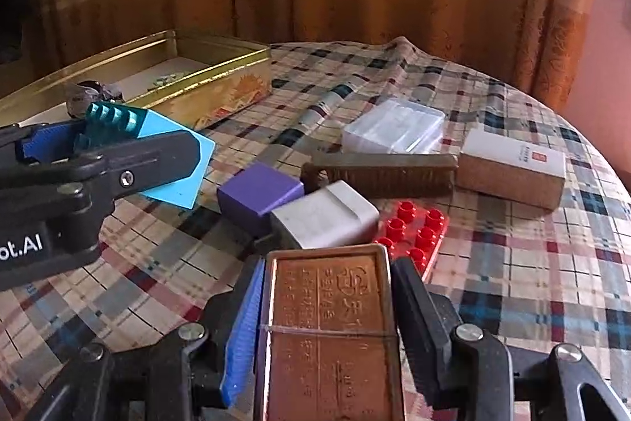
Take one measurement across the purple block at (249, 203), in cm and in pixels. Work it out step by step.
Physical size ≈ 4.2 cm
Edges: (232, 223), (279, 170)
Apparent size = sqrt((279 - 232)^2 + (223 - 170)^2) = 71 px
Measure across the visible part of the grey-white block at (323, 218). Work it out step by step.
Physical size ≈ 5.4 cm
Edges: (273, 230), (374, 206)
Apparent size = sqrt((374 - 273)^2 + (230 - 206)^2) = 104 px
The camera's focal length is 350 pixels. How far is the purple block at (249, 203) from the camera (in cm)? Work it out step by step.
Depth = focal length * physical size / apparent size = 350 * 4.2 / 71 = 20.7 cm
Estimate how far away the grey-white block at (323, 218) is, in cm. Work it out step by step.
Depth = focal length * physical size / apparent size = 350 * 5.4 / 104 = 18.2 cm
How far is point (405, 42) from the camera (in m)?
0.450
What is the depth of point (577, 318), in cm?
12.7
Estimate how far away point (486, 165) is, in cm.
21.1
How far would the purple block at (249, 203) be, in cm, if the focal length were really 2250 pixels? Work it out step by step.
Depth = focal length * physical size / apparent size = 2250 * 4.2 / 71 = 133.1 cm
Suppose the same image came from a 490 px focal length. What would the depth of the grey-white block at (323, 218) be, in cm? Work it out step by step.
Depth = focal length * physical size / apparent size = 490 * 5.4 / 104 = 25.4 cm
